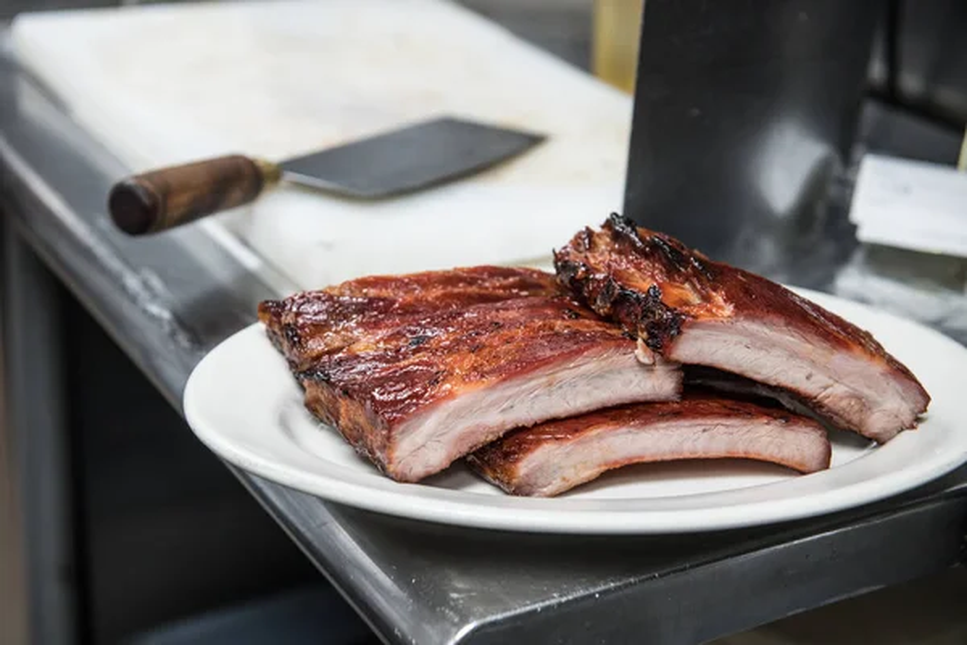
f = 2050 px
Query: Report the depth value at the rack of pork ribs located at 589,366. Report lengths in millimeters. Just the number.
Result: 858
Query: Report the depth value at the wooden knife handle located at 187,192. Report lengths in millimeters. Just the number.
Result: 1119
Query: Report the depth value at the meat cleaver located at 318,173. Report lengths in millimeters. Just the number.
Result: 1238
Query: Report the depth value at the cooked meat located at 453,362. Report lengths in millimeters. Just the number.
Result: 859
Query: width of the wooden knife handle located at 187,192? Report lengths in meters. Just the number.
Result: 0.03
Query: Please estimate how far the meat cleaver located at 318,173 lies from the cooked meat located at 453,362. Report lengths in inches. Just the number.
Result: 16
